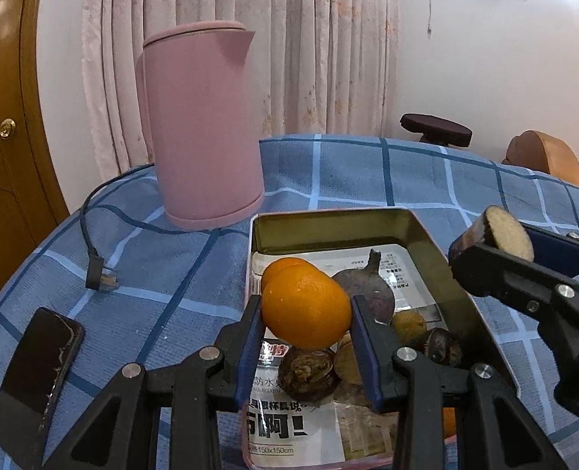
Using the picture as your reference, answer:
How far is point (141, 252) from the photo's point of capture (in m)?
0.26

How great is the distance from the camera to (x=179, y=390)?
0.06 metres

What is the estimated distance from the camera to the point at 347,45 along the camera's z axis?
136.1cm

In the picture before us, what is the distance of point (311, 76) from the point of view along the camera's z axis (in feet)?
3.94

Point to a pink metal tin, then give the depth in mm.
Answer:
(337,225), 247 mm

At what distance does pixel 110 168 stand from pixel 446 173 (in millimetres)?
865

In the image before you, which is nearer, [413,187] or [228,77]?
[228,77]

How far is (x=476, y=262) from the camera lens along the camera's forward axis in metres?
0.09

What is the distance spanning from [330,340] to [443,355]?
88 millimetres

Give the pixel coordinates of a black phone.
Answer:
(37, 373)

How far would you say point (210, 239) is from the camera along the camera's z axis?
283 millimetres

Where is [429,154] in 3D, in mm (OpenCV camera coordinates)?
(219, -127, 366)

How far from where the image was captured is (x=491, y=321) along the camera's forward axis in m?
0.18

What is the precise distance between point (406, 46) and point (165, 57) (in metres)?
2.64

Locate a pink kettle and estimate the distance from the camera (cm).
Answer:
(202, 125), 24.4 cm

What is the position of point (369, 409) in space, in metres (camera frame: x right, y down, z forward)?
(0.048, 0.109, 0.135)

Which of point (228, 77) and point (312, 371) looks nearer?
point (312, 371)

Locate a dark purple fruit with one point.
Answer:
[367, 288]

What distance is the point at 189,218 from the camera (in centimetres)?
29.8

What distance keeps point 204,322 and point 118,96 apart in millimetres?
794

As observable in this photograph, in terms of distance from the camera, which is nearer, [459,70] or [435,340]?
[435,340]
